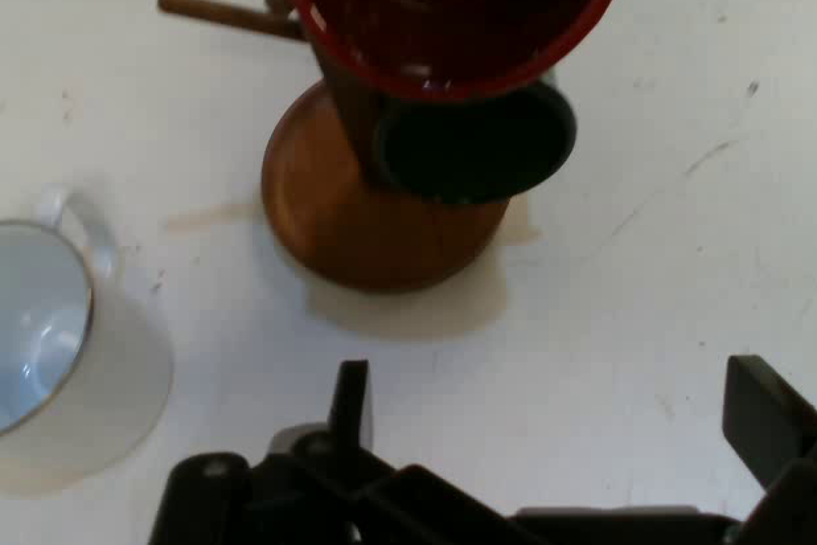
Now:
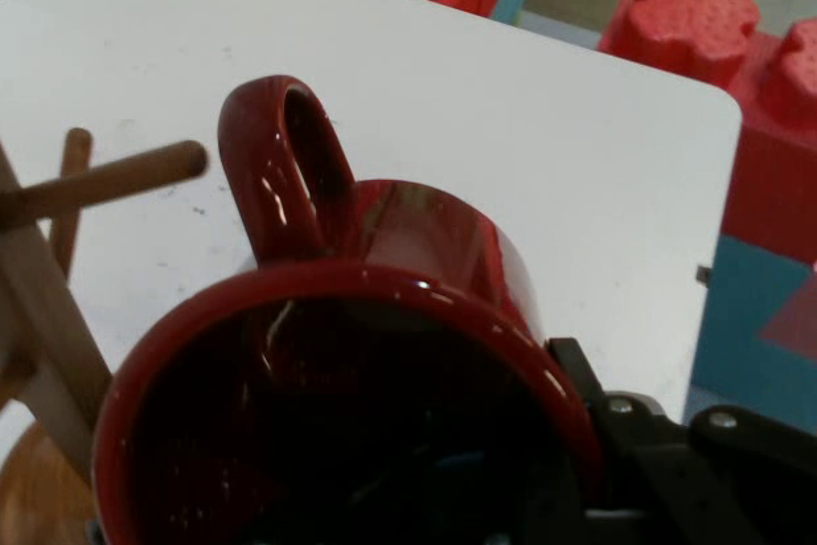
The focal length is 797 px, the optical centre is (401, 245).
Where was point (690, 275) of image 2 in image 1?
out of view
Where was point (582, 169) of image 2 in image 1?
out of view
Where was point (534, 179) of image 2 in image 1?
out of view
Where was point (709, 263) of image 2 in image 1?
out of view
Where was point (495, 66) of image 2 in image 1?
out of view
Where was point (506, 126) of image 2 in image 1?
out of view
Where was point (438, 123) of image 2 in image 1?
out of view
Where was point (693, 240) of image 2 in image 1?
out of view
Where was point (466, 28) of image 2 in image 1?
out of view
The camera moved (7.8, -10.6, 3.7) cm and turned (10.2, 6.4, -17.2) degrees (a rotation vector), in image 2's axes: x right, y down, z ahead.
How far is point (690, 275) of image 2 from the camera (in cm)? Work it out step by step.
Same point in image 1: out of view, so can't triangulate
Depth by eye: about 54.5 cm
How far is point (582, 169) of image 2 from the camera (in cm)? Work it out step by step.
Same point in image 1: out of view, so can't triangulate
Depth by eye: about 59.4 cm
